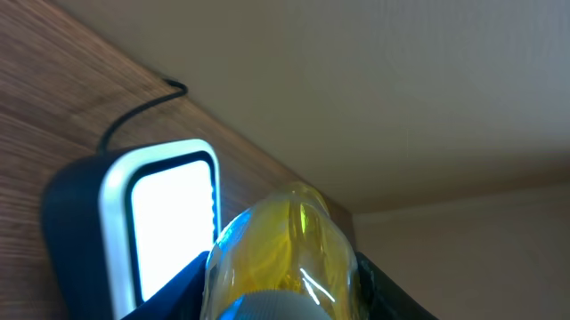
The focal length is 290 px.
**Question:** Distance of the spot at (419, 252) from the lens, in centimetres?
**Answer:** About 70.3 cm.

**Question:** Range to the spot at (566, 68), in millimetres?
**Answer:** The depth is 277 mm.

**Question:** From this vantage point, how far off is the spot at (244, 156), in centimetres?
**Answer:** About 39.8 cm.

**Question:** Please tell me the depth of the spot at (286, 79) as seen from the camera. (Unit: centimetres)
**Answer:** About 28.8 cm.

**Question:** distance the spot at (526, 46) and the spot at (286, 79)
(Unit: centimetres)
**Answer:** Best guess: 21.5 cm.

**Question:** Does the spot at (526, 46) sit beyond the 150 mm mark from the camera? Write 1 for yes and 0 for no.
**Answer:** 1

